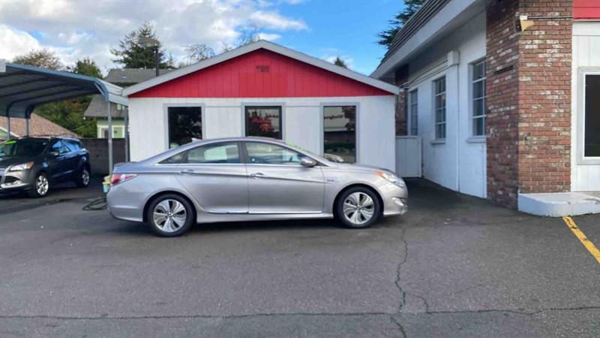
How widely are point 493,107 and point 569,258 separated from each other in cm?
449

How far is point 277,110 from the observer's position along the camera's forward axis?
1164cm

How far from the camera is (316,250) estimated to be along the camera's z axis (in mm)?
6102

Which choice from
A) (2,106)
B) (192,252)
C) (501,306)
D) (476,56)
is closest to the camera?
(501,306)

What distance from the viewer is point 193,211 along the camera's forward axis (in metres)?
7.14

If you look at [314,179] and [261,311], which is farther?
[314,179]

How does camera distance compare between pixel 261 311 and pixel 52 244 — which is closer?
pixel 261 311

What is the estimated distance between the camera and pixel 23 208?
1054 cm

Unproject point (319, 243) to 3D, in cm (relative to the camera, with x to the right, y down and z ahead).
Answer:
(27, 100, 646)

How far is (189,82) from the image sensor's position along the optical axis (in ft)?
37.5

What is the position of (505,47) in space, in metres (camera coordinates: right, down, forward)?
(3.73, -2.19, 8.71)

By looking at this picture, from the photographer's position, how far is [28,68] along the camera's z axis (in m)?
11.1

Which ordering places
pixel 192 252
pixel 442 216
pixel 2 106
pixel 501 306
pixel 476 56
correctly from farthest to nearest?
pixel 2 106, pixel 476 56, pixel 442 216, pixel 192 252, pixel 501 306

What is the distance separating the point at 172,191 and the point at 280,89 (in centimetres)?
522

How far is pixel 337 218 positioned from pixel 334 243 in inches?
40.5

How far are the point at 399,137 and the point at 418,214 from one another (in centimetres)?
612

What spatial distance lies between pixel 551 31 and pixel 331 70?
473 cm

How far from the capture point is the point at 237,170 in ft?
23.5

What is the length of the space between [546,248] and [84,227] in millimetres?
6930

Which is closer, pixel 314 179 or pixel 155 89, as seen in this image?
pixel 314 179

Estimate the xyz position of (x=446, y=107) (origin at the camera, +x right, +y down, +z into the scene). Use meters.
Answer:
(3.68, -1.55, 12.05)

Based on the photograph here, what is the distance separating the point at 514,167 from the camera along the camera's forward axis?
8.44m

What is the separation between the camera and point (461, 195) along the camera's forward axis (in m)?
10.6
